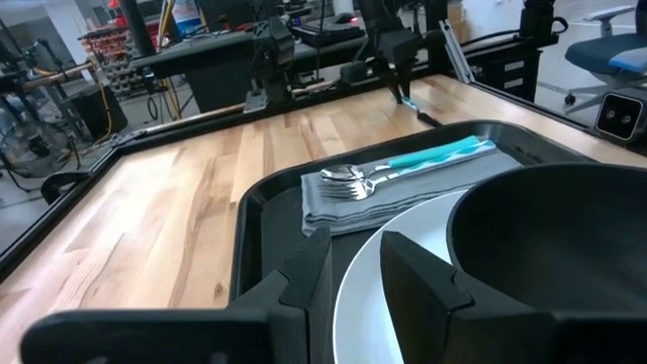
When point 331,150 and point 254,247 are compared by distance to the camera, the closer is point 254,247.
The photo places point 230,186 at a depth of 18.4 in.
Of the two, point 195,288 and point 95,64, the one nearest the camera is point 195,288.
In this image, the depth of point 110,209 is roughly 19.1 in.
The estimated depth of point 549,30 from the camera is 26.7 in.
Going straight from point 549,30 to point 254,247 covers 29.5 in.
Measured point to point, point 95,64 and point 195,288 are 156.4 in apart.
